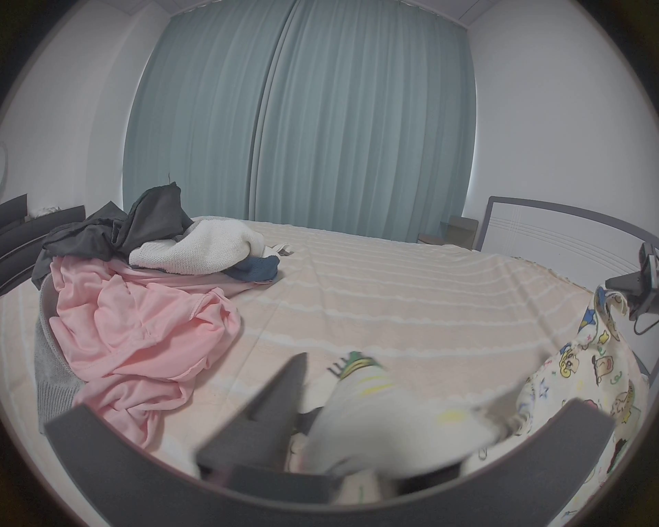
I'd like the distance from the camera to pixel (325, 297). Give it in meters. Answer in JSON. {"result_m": 0.325}
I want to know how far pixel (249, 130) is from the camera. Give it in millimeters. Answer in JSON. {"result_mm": 1041}
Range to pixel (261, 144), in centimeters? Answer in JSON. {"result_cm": 107.6}
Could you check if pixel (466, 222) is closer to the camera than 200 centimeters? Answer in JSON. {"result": true}
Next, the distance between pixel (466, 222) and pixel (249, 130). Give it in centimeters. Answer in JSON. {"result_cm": 181.2}
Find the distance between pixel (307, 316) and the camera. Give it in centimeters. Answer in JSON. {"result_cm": 26.3}
